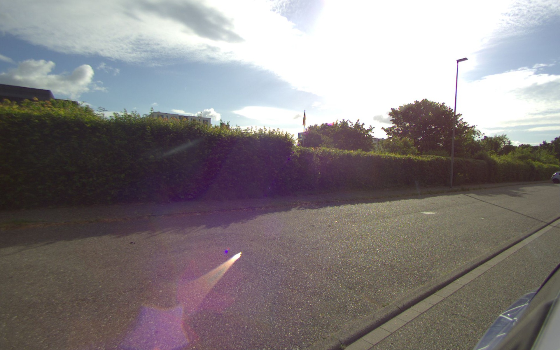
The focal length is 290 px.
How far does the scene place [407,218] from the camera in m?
8.02

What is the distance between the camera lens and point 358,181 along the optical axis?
14239mm

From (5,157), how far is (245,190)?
19.8 feet

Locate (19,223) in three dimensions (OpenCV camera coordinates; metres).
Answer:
(-4.60, 0.90, 5.19)

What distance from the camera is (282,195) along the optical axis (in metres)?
10.7

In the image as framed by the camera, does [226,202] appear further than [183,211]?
Yes

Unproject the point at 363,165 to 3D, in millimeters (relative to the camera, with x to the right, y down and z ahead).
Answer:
(4356, -275, 14448)

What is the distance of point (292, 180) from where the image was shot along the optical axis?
11.3 meters

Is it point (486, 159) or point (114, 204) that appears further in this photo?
point (486, 159)

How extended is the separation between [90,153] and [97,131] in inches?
22.8

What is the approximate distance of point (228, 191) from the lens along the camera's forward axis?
31.3 ft

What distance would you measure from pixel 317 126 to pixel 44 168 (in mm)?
47957

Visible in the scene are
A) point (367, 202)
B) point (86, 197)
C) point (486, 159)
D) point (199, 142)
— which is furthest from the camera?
point (486, 159)

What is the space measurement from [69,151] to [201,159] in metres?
3.31

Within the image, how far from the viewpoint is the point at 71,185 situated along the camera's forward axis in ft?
22.9

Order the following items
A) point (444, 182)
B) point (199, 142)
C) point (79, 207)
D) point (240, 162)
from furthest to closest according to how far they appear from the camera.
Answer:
1. point (444, 182)
2. point (240, 162)
3. point (199, 142)
4. point (79, 207)

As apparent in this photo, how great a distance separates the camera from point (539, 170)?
39114mm

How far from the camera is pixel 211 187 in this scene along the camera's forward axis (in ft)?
30.1

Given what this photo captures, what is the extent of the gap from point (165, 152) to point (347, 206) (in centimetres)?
579

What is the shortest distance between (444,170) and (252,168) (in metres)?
16.3

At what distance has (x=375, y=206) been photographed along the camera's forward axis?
9.75m

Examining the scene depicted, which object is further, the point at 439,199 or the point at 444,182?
the point at 444,182

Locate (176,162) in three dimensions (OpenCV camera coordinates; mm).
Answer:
(-2933, -246, 8468)
